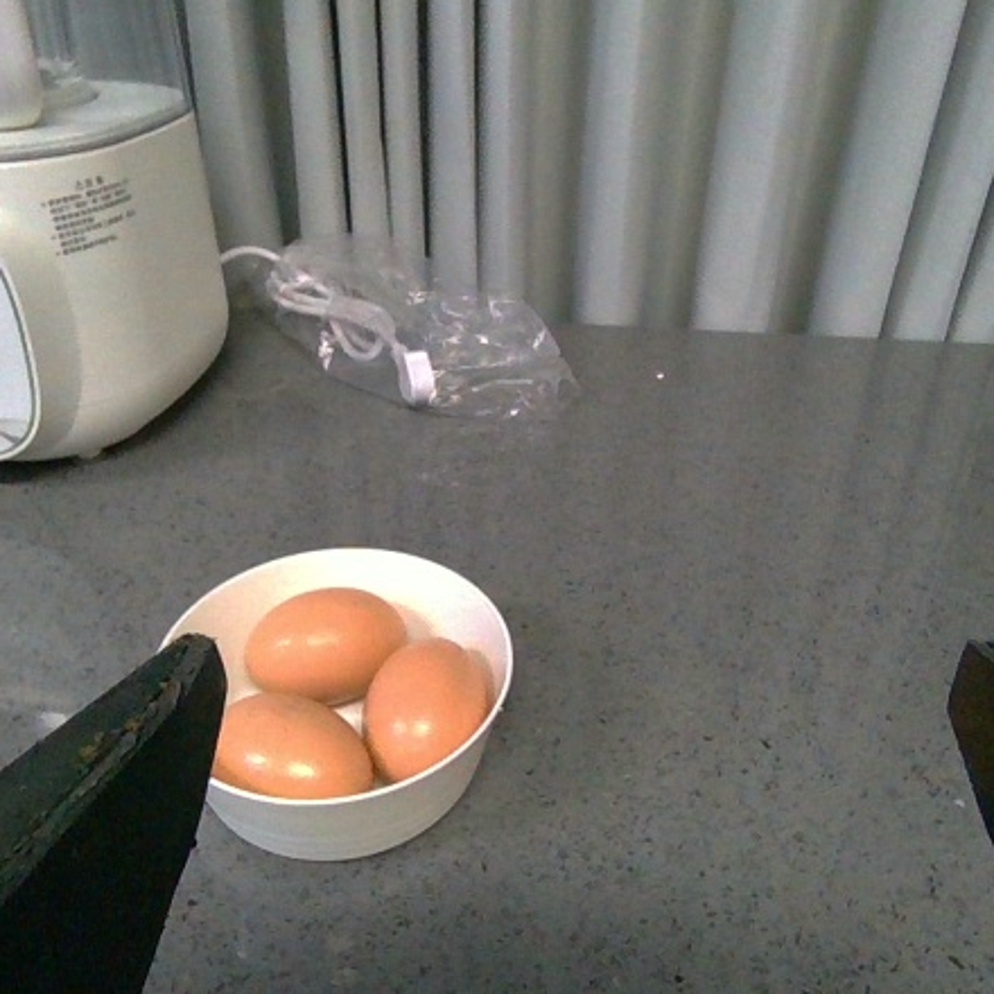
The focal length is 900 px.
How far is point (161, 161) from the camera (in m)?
0.468
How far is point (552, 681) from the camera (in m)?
0.357
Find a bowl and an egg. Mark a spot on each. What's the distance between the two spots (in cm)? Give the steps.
Bowl: pixel (439, 604), depth ≈ 34.2 cm
Egg: pixel (324, 642), depth ≈ 31.5 cm
Offset in the image plane ≈ 4.0 cm
Depth offset = 34.2 - 31.5 = 2.7 cm
Distance = √(offset in the image plane² + depth offset²) = √(4.0² + 2.7²) = 4.8 cm
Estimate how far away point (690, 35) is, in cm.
61.0
